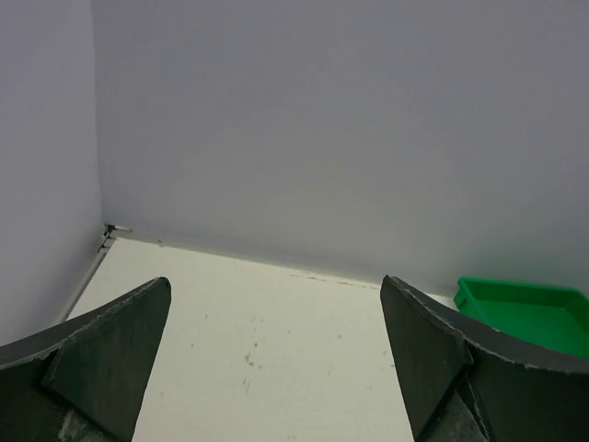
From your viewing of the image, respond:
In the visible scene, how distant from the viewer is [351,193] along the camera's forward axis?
729 mm

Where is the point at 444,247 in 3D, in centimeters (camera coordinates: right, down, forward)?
(32.8, 5.3, 81.6)

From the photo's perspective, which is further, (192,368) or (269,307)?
(269,307)

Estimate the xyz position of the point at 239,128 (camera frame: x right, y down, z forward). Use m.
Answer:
(-0.109, -0.172, 0.646)

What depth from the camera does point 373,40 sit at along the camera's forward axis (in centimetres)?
56.4

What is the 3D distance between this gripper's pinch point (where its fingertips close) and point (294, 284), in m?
0.62

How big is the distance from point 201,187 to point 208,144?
0.313 feet

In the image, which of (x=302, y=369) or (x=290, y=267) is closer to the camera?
(x=302, y=369)

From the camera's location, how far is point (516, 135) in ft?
2.17

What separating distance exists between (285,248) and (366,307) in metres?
0.22

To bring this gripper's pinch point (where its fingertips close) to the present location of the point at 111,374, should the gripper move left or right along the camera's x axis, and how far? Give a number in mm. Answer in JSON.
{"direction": "left", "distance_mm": 44}

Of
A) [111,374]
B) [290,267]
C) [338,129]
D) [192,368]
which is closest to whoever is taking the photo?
[111,374]

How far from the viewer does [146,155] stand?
675 mm

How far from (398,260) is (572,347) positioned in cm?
44.9

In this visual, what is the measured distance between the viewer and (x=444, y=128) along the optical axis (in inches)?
25.64

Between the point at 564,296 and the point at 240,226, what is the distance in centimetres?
83.6

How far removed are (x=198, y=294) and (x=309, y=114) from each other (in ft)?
1.28

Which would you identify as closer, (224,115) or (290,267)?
(224,115)

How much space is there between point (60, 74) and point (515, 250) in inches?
37.01

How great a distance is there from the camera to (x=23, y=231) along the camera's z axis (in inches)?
19.08

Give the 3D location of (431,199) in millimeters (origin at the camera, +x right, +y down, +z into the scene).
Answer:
(270, -51, 741)

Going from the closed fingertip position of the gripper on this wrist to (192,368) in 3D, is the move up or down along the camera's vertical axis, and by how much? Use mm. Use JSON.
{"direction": "down", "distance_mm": 202}

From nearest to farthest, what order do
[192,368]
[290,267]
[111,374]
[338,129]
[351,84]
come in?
[111,374] → [192,368] → [351,84] → [338,129] → [290,267]

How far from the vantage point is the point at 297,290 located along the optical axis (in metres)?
0.75

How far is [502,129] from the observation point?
65.4cm

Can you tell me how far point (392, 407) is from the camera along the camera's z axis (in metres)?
0.59

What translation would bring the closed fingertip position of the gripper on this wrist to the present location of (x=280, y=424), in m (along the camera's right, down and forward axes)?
(-0.022, 0.270, 0.377)
